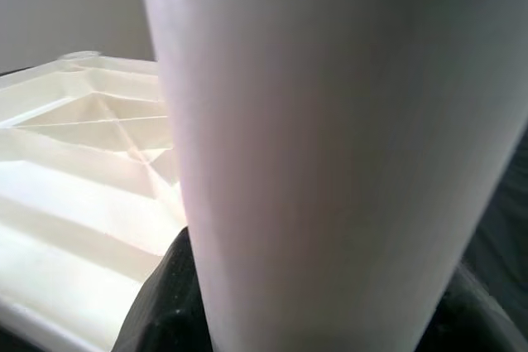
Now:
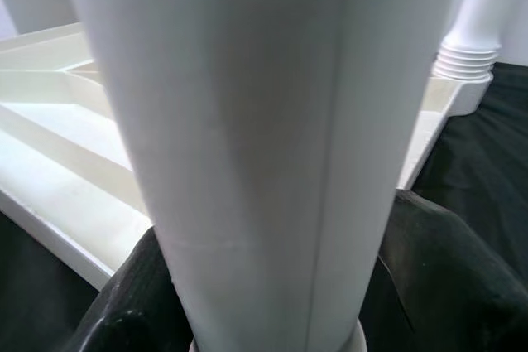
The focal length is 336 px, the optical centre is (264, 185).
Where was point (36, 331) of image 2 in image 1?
out of view
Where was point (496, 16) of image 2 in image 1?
out of view
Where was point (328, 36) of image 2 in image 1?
out of view
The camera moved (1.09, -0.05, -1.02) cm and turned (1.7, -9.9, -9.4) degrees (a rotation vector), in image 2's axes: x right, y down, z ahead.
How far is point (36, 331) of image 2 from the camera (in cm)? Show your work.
Same point in image 1: out of view, so can't triangulate
Estimated depth ≈ 15.6 cm
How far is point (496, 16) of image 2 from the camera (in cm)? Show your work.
Same point in image 1: out of view, so can't triangulate
Estimated depth ≈ 35.7 cm
